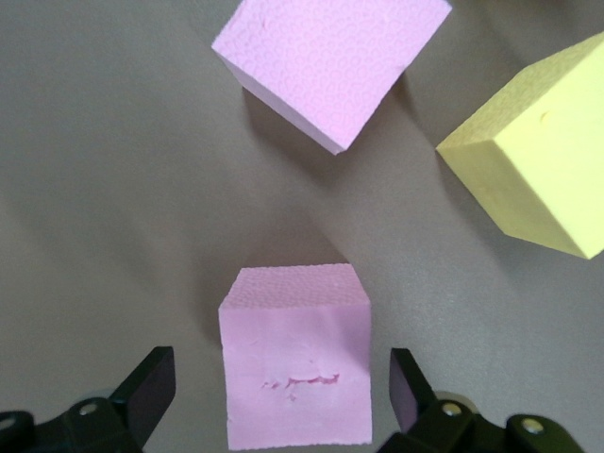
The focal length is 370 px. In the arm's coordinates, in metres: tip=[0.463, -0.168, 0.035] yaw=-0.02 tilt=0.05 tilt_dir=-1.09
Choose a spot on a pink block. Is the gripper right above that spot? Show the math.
Pink block: at (294, 358)
Going straight down, the gripper lands at: (282, 368)
Gap right in the image ≈ 0.006 m
Gap up in the image ≈ 0.014 m
Image right, in the arm's axes = (cos(yaw), sin(yaw)) = (cos(-0.02), sin(-0.02)) = (1.000, -0.020)
Image up, in the arm's axes = (-sin(yaw), cos(yaw)) = (0.020, 1.000)
Move = gap right × image right + gap up × image up = 0.006 × (1.000, -0.020) + 0.014 × (0.020, 1.000) = (0.006, 0.014) m
New position = tip + move = (0.463, -0.168) + (0.006, 0.014) = (0.469, -0.154) m
Length of the move = √(0.006² + 0.014²) = 0.015 m
Lined up (within 0.02 m)? 0.015 < 0.02, so yes
